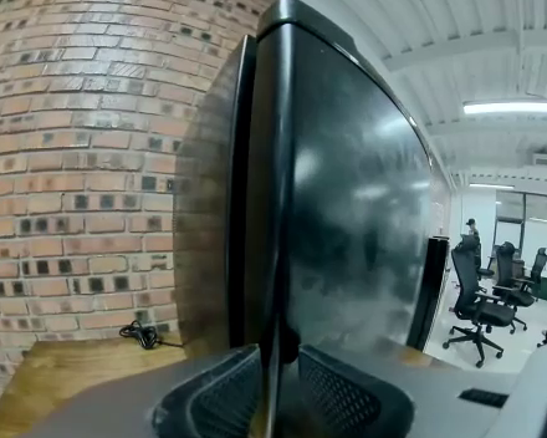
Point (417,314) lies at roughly 72.8 centimetres from the camera.
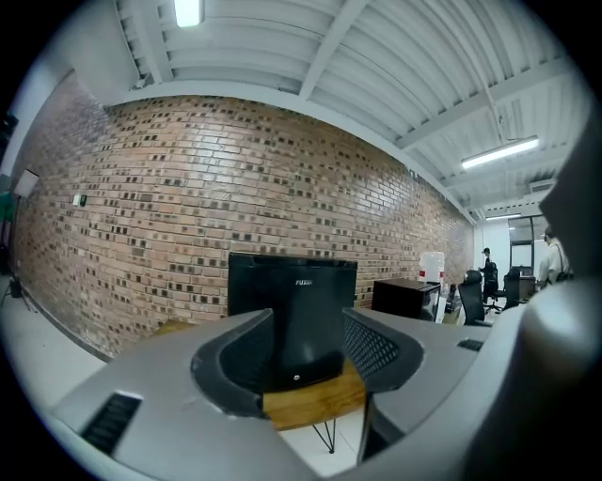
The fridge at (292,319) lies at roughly 37.9 centimetres from the camera.
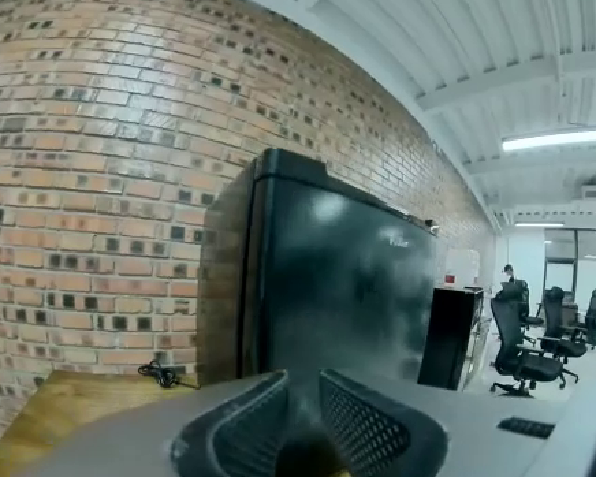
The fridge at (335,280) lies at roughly 22.3 centimetres from the camera.
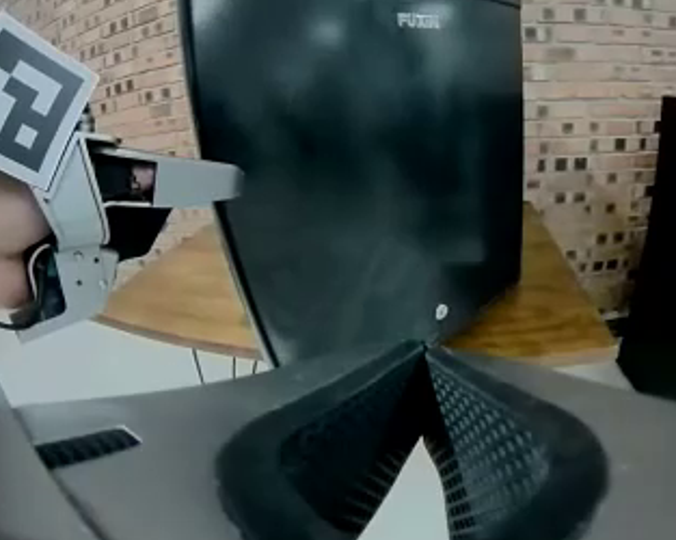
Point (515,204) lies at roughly 44.8 centimetres from the camera.
